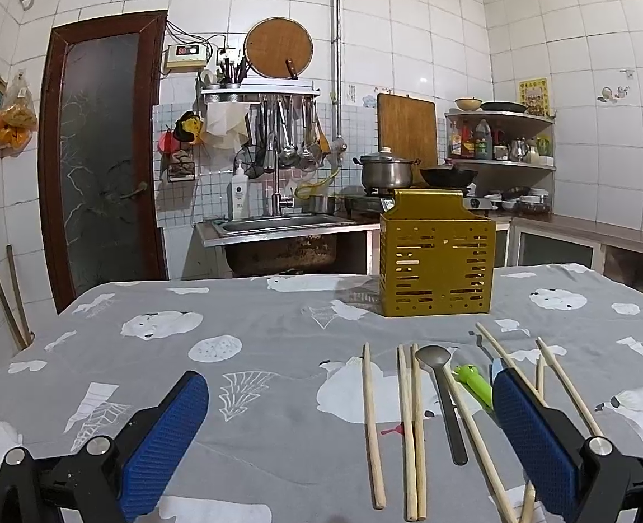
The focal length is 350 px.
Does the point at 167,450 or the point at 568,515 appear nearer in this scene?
the point at 568,515

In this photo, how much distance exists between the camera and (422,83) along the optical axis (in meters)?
1.934

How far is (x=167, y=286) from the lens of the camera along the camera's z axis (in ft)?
1.922

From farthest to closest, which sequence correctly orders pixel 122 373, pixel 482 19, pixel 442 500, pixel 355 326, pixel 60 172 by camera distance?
1. pixel 482 19
2. pixel 60 172
3. pixel 355 326
4. pixel 122 373
5. pixel 442 500

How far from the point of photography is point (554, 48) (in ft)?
5.219

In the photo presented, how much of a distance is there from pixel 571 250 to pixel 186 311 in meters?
1.618

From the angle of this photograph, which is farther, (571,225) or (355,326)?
(571,225)

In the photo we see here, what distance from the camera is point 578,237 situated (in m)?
1.269

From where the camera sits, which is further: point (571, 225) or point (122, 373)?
point (571, 225)

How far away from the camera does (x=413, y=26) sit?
5.981 feet

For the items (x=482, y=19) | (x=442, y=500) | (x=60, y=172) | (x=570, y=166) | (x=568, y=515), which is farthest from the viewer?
(x=482, y=19)

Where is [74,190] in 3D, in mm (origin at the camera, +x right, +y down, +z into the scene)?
(-1201, -352, 1334)

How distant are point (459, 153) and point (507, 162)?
1.093 feet

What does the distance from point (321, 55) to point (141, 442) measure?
1970mm

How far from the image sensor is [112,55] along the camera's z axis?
1253 mm

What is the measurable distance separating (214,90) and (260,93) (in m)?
0.231

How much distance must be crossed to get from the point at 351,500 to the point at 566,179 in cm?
232.4

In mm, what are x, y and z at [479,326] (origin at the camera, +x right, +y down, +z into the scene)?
(180, 73, 362)

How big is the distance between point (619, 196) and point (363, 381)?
2.093 metres

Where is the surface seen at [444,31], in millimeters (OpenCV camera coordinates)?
(815, -1629, 1920)

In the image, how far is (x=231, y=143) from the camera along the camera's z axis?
146.7 centimetres

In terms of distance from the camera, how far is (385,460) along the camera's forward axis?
0.201 metres

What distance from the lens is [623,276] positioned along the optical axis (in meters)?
1.158
